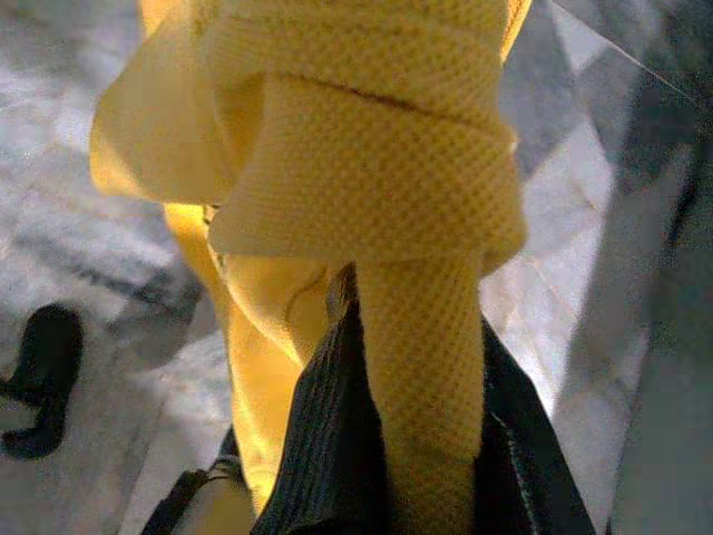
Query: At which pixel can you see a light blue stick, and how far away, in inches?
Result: I can't spot any light blue stick.
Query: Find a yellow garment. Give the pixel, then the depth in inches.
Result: (357,166), 2.2 inches
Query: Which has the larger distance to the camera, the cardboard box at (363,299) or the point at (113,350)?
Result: I can't tell, because I don't see any cardboard box.
